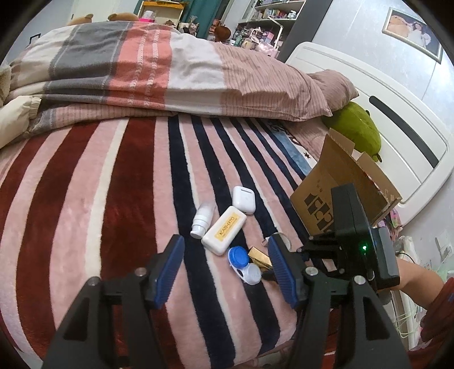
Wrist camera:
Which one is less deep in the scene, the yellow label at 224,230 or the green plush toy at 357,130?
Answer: The yellow label
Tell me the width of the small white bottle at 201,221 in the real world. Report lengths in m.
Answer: About 0.025 m
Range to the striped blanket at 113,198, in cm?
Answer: About 21.7 cm
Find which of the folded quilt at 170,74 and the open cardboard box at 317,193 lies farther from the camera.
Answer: The folded quilt
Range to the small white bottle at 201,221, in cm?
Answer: About 23.5 cm
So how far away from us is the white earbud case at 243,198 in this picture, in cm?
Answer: About 30.0 cm
